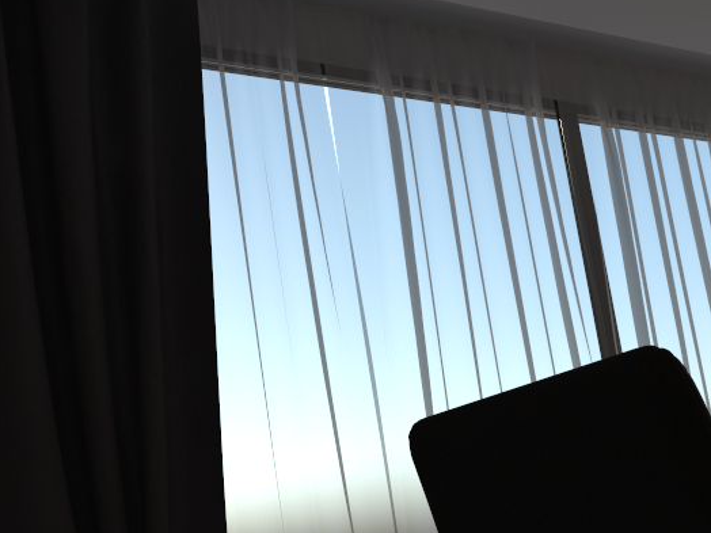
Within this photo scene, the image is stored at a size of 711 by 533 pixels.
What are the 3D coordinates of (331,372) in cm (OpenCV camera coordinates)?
(-7, 33, 370)

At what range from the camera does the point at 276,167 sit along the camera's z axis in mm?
3788

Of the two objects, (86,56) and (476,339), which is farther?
(476,339)

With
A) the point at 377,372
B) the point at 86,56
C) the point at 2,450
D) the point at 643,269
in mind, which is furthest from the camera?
the point at 643,269

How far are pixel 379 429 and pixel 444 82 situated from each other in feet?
4.41

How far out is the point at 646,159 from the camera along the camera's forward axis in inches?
190

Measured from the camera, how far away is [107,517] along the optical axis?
2968mm

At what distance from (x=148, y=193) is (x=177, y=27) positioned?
1.84 ft

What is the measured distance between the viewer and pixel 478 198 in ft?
14.1

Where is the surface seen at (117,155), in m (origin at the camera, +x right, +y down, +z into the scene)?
(-0.65, -0.30, 3.30)

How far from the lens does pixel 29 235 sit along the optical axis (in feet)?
10.4

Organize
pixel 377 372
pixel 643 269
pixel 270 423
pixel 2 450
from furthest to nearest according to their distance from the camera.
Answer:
pixel 643 269
pixel 377 372
pixel 270 423
pixel 2 450

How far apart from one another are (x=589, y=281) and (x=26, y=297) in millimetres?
2252

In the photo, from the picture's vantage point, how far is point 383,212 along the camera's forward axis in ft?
13.1

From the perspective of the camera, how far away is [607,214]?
183 inches

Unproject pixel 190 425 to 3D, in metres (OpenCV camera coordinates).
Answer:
(-0.44, 0.43, 3.21)

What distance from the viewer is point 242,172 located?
12.3 feet

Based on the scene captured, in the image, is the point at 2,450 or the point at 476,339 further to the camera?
the point at 476,339

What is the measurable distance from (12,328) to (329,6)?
1.73 m

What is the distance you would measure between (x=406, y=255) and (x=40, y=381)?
1.40 metres

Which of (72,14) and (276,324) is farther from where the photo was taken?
(276,324)

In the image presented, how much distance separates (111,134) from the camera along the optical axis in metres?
3.32

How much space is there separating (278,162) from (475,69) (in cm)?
101
